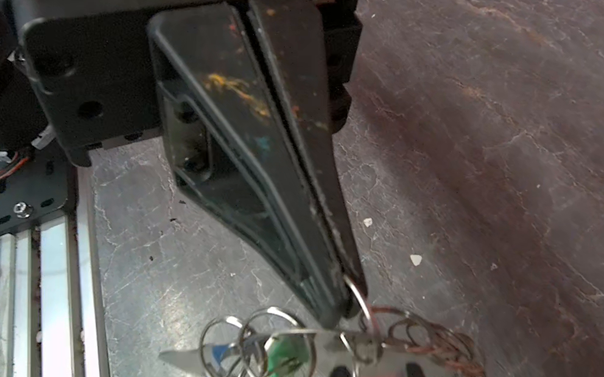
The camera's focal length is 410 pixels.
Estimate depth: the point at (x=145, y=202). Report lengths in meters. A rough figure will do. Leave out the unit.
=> 0.39
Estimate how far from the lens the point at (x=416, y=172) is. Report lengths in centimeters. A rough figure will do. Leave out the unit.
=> 35
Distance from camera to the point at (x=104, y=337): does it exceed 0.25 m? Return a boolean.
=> True
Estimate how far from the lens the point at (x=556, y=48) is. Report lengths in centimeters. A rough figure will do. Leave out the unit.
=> 38
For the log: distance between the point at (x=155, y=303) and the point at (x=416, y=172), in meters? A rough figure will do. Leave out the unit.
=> 0.23
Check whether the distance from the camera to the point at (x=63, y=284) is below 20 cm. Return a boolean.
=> False
